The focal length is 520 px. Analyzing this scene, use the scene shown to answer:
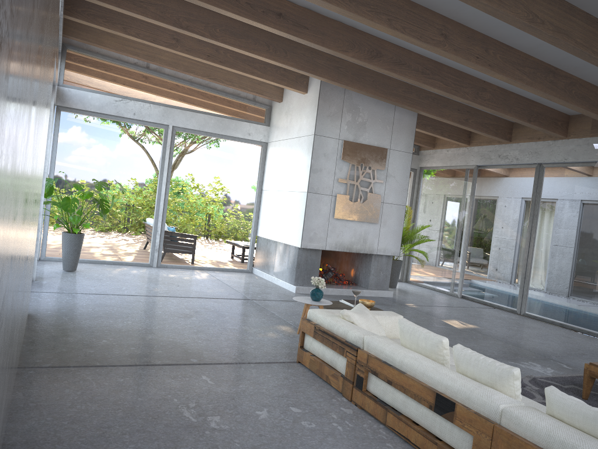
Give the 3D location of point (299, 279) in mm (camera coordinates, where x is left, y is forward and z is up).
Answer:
(-15, 8903, -949)

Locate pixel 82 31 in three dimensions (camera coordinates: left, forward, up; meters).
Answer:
(3.54, 8.47, 3.16)

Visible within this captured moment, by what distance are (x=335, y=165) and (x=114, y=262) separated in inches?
173

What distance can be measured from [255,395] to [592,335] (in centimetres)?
644

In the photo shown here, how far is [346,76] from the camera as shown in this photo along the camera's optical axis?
8.14m

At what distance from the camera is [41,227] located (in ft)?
29.2

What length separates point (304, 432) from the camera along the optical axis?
3.31 meters

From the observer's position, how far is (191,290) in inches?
309

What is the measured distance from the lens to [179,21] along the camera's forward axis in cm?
699

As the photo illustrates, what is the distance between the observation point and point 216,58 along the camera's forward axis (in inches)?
328

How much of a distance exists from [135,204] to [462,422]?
7.91 m

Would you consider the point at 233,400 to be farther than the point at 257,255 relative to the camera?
No

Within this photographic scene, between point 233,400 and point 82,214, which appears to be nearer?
point 233,400

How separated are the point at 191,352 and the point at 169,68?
6.06m

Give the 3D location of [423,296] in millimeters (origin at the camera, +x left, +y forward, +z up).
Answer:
(-2439, 10178, -1417)

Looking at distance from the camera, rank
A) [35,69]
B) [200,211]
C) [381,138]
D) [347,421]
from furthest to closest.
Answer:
[200,211]
[381,138]
[347,421]
[35,69]

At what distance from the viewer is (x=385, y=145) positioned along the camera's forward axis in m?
9.27

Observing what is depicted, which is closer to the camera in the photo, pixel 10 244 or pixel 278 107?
pixel 10 244

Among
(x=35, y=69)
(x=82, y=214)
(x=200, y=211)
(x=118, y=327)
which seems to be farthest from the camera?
(x=200, y=211)

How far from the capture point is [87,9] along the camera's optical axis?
7.48 m

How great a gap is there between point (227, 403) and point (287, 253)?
5653 mm

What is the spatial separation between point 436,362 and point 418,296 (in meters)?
6.75

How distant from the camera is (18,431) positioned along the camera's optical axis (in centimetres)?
288
